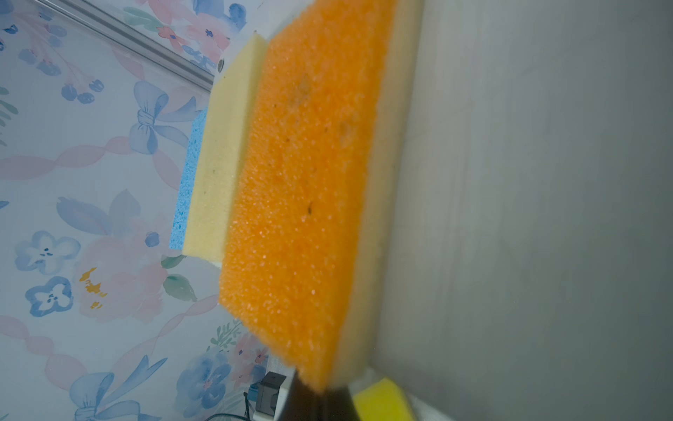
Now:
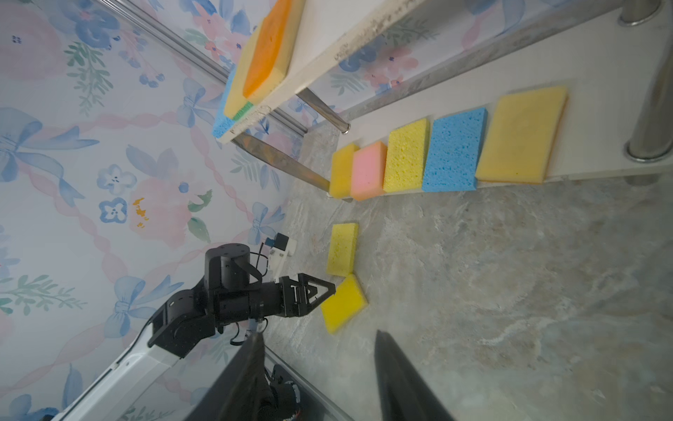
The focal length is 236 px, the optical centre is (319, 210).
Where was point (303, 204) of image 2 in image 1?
hidden
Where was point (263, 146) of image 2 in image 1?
hidden
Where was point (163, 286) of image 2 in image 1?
[139, 371]
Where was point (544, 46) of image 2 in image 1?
out of view
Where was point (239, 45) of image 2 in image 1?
[209, 32]
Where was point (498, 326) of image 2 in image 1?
out of view
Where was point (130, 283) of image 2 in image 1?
[92, 383]
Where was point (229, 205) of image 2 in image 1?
hidden
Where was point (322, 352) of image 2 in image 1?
out of view
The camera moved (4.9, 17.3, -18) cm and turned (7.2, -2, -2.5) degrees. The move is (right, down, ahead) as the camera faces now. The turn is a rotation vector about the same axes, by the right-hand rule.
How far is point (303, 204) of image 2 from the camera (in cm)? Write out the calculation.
Same point in image 1: hidden, so can't triangulate
Depth ≈ 79.4 cm
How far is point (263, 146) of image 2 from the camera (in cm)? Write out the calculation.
Same point in image 1: hidden, so can't triangulate
Depth ≈ 45.7 cm
